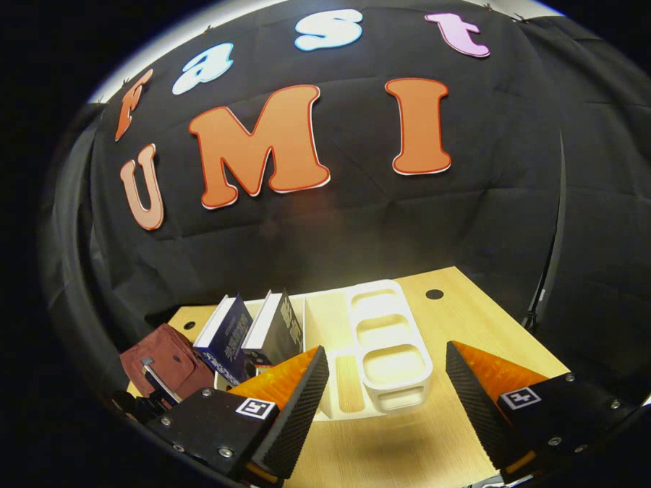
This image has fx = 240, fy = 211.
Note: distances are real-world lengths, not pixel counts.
straight-line distance the spot at pixel (279, 220) to the spot at pixel (231, 208):
14.8 centimetres.
the spot at pixel (233, 319) z distance from camera:
34.1 centimetres.
depth to the spot at pixel (285, 391):
9.3 centimetres.
the spot at pixel (231, 208) observed depth:
60.9 centimetres.
the spot at pixel (279, 220) depth (from camera):
62.8 centimetres.
farther from viewpoint the spot at pixel (480, 150) vs the spot at pixel (224, 351):
The spot at pixel (480, 150).
estimated 3D distance, the spot at pixel (224, 351) to the spot at pixel (285, 391):
24.6 centimetres.
